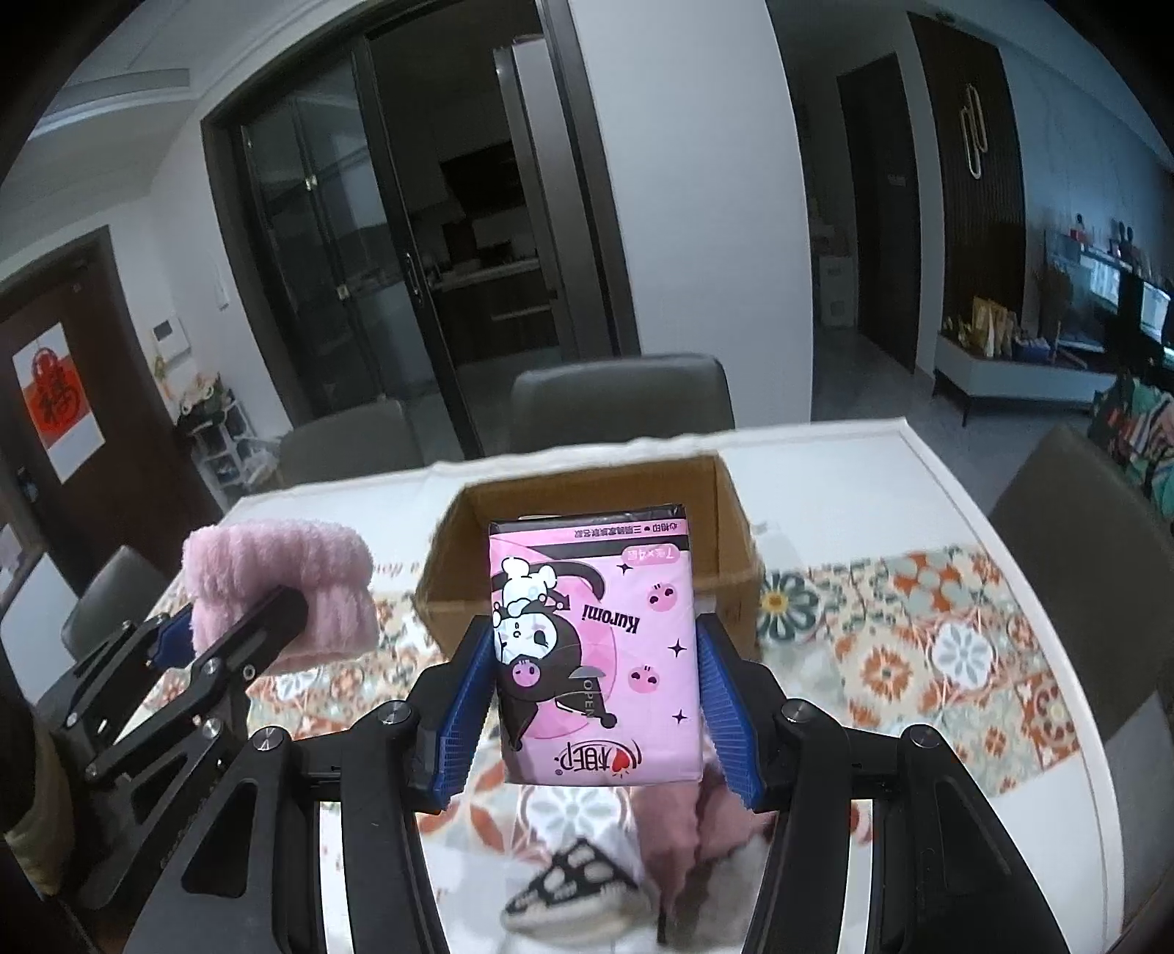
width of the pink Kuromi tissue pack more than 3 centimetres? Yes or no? yes
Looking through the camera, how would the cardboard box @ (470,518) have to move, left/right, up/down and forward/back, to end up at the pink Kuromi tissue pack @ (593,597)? 11.2 centimetres to the right, 1.1 centimetres down, 29.4 centimetres back
